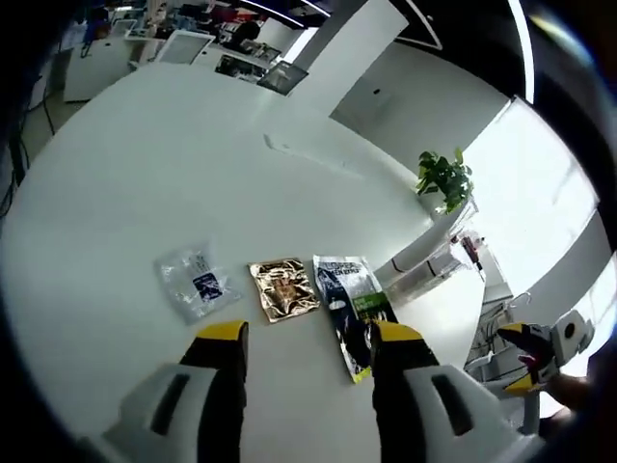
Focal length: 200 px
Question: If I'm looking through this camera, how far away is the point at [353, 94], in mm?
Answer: 2929 millimeters

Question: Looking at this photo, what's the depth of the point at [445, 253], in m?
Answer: 0.233 meters

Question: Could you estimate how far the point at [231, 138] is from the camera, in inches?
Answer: 12.6 inches

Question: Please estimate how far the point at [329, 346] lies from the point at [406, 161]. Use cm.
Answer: 280.7 centimeters

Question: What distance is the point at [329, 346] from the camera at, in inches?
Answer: 7.2 inches

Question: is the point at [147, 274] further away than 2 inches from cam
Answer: yes

